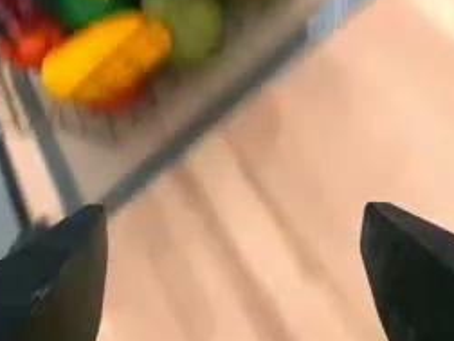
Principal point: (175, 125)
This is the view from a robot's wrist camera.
(1) Give three numbers, x, y, z, in inches: the position of the produce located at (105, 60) relative to the camera, with axes x forward, y right, z down.
Solution: (19.2, -2.3, -2.2)
